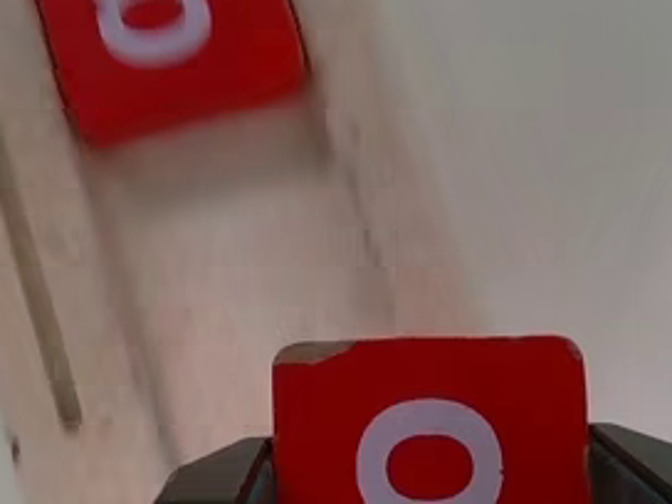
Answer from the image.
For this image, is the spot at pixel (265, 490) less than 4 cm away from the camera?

No.

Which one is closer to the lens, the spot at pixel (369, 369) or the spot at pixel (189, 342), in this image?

The spot at pixel (369, 369).

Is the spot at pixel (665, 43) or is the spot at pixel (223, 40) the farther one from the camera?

The spot at pixel (665, 43).

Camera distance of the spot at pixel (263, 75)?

14.6 cm.

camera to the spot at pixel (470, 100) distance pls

16.6 cm.

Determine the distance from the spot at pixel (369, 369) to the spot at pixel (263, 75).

6.1 cm.

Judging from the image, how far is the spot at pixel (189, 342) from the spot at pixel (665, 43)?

9.7 cm.

